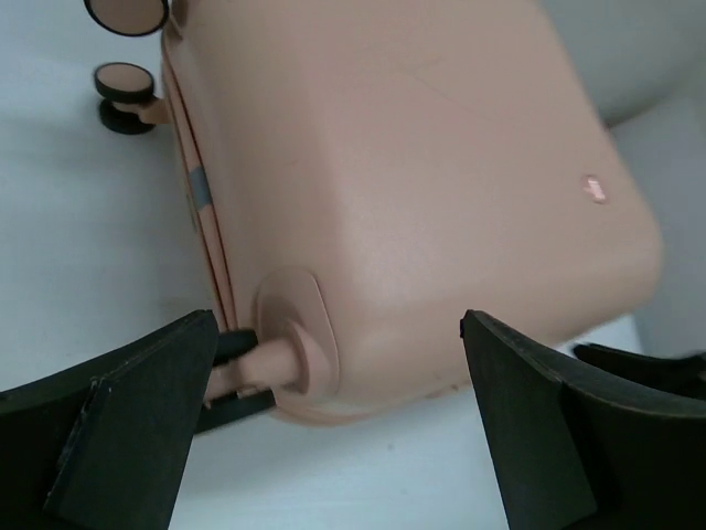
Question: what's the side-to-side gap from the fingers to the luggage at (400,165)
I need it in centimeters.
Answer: right: 3.5 cm

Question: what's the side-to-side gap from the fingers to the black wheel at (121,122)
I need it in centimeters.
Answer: left: 23.2 cm

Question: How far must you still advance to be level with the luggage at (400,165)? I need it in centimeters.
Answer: 14.6 cm

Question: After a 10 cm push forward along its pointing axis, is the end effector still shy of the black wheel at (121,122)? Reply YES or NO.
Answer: YES

